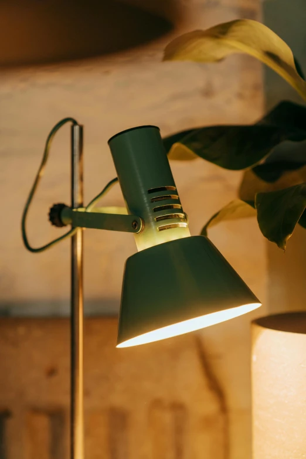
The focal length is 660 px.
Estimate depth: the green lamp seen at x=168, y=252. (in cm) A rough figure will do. 63 centimeters or so.
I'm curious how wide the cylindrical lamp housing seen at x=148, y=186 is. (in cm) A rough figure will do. 5 centimeters
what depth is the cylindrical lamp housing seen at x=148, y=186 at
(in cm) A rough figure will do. 66 centimeters.
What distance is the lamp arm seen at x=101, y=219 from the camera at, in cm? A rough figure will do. Close to 73 centimeters.
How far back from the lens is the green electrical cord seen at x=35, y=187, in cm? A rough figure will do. The green electrical cord seen at x=35, y=187 sits about 85 centimeters away.
